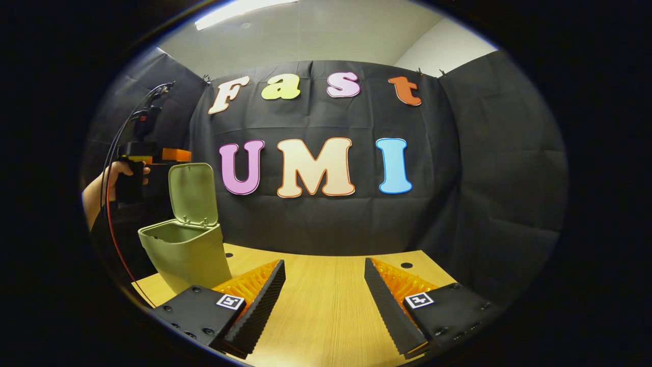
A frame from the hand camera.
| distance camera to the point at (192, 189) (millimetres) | 356 |
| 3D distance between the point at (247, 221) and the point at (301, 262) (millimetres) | 368 |
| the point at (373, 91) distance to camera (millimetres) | 753 |
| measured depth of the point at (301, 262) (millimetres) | 668 |
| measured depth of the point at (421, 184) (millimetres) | 729 |
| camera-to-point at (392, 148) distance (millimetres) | 740 |
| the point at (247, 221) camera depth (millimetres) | 766 |
